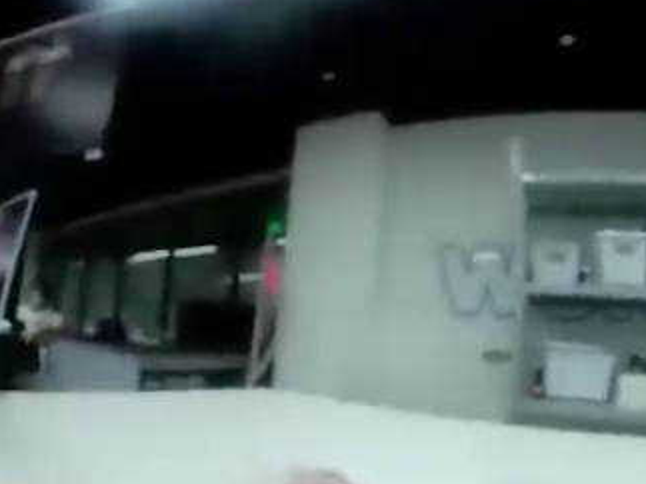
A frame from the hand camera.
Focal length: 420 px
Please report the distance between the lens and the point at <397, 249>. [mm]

about 2920 mm

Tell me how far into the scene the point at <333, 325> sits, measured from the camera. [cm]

about 282.0 cm

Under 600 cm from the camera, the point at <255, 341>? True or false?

true

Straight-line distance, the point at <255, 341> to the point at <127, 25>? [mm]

about 2459 mm

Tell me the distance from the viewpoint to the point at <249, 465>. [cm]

about 46.3 cm

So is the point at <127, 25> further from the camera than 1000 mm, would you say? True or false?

false

